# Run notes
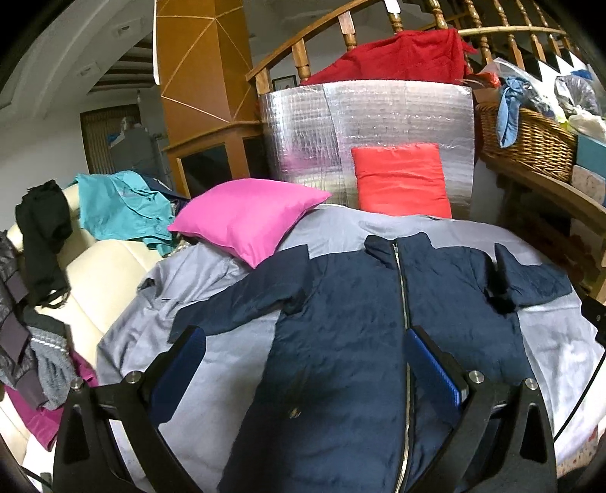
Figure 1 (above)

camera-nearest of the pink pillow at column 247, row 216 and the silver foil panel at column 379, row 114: the pink pillow
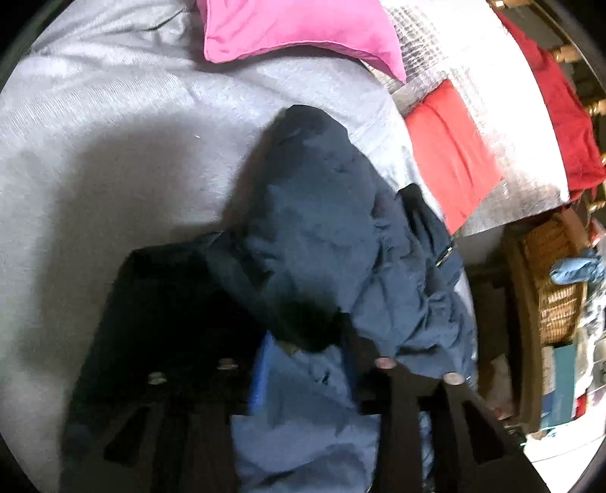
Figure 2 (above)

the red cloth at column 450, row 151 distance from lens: 19.7 in
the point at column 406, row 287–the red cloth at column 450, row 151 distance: 22.9 in
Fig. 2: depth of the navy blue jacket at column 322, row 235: 4.4 in
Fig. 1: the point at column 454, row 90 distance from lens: 25.4 in
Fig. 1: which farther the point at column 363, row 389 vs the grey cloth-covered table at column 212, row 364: the grey cloth-covered table at column 212, row 364
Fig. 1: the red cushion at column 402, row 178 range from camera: 33.7 in
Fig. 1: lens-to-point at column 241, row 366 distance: 14.8 in
